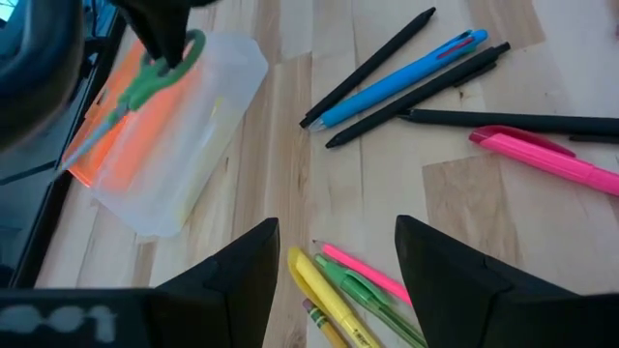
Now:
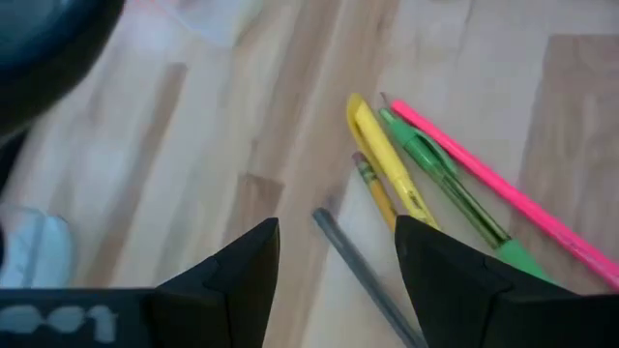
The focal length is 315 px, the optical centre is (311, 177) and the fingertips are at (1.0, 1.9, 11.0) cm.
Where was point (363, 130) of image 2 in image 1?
[305, 278]
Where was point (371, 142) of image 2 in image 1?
[314, 288]
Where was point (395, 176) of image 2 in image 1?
[340, 317]
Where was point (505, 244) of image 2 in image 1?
out of view
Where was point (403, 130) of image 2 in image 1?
[336, 272]
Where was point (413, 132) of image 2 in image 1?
[344, 273]
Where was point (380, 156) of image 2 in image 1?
[324, 299]
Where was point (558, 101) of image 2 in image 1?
[444, 215]
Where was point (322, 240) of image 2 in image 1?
out of view
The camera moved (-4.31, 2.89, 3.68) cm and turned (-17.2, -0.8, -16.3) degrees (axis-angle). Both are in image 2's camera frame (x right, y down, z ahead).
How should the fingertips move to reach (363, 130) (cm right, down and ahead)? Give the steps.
Same point in image 1: (305, 278)
Lens distortion: small
Without the rotation = (305, 278) rotated by (17.2, 0.8, 16.3) degrees = (296, 177)
Disparity in x = 296 - 363 = -67 px
Pixels from centre = 296 - 311 = -15 px
Depth = (focal length * move right - pixels from centre * move ahead) / disparity = (315 * (-4.31) - (-15) * 3.68) / (-67) = (-1357.65 - (-55.2)) / (-67) = -1302.45 / (-67) = 19.4 cm
Right of the camera = (x - centre x) * depth / focal length = (363 - 311) * 19.4 / 315 = 3.2 cm
Down from the camera = (y - centre y) * depth / focal length = (130 - 177) * 19.4 / 315 = -2.9 cm
Offset = (right, down, depth) - fingertips = (3.2, -2.9, 19.4) - (1.0, 1.9, 11.0) = (2.2, -4.8, 8.4) cm
Between the fingers? no
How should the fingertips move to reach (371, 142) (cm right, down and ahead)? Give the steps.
Same point in image 1: (314, 288)
Lens distortion: small
Without the rotation = (314, 288) rotated by (17.2, 0.8, 16.3) degrees = (302, 188)
Disparity in x = 302 - 371 = -69 px
Pixels from centre = 302 - 311 = -9 px
Depth = (focal length * move right - pixels from centre * move ahead) / disparity = (315 * (-4.31) - (-9) * 3.68) / (-69) = (-1357.65 - (-33.12)) / (-69) = -1324.53 / (-69) = 19.2 cm
Right of the camera = (x - centre x) * depth / focal length = (371 - 311) * 19.2 / 315 = 3.7 cm
Down from the camera = (y - centre y) * depth / focal length = (142 - 177) * 19.2 / 315 = -2.1 cm
Offset = (right, down, depth) - fingertips = (3.7, -2.1, 19.2) - (1.0, 1.9, 11.0) = (2.7, -4.0, 8.2) cm
Between the fingers? no
